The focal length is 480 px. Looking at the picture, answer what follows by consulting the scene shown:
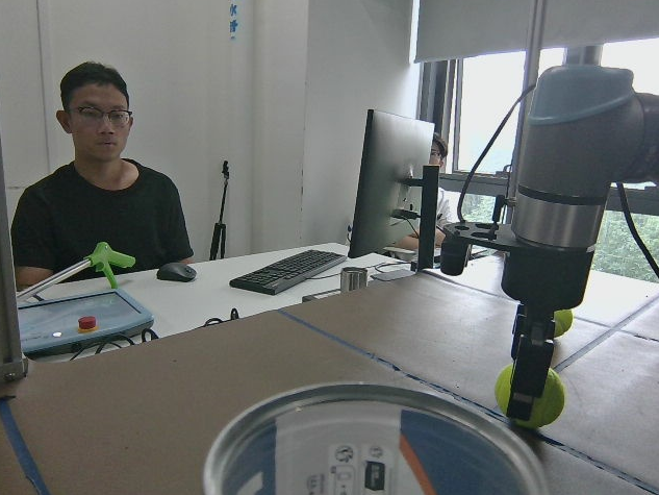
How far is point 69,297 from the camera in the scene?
3.357 ft

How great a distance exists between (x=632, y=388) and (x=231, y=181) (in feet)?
7.068

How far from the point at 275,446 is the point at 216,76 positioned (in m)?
2.273

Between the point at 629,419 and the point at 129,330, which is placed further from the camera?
the point at 129,330

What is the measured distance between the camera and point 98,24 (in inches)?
80.64

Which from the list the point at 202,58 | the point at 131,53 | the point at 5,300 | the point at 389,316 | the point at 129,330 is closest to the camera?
the point at 5,300

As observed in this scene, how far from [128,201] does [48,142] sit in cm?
93.6

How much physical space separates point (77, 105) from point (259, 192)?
126.7 centimetres

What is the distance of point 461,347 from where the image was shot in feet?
2.300

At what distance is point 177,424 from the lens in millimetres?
481

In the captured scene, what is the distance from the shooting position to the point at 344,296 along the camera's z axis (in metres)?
0.905

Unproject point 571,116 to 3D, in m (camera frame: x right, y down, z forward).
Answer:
(0.186, -0.101, 0.373)

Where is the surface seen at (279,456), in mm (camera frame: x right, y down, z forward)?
(-45, 190, 439)

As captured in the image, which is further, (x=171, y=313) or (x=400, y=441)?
(x=171, y=313)

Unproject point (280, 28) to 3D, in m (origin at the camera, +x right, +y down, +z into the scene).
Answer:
(-0.226, -1.011, 2.242)

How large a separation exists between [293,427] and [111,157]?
1.083m

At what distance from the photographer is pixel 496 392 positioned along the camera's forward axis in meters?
0.519

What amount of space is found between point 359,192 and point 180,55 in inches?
67.34

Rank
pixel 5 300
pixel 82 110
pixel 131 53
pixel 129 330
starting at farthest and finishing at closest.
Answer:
1. pixel 131 53
2. pixel 82 110
3. pixel 129 330
4. pixel 5 300

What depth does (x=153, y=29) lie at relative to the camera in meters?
2.205

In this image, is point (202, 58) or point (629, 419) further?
point (202, 58)

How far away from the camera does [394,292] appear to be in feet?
3.109

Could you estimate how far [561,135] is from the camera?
0.380 metres
